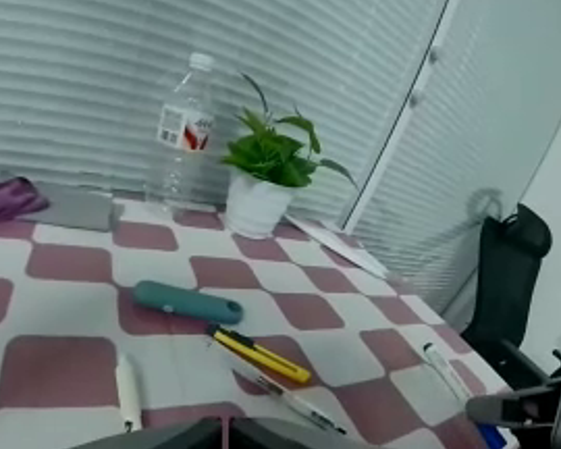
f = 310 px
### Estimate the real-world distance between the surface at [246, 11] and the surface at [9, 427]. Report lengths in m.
About 0.582 m.

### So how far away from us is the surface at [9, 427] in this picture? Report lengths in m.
About 0.118 m.

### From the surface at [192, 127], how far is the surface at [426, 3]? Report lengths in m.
About 0.619 m.

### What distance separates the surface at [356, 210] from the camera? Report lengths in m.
About 0.779 m.

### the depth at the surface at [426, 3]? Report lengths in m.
About 0.619 m.

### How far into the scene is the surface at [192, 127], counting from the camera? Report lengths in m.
About 0.391 m.

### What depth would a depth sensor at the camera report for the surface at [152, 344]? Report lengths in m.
About 0.230 m.

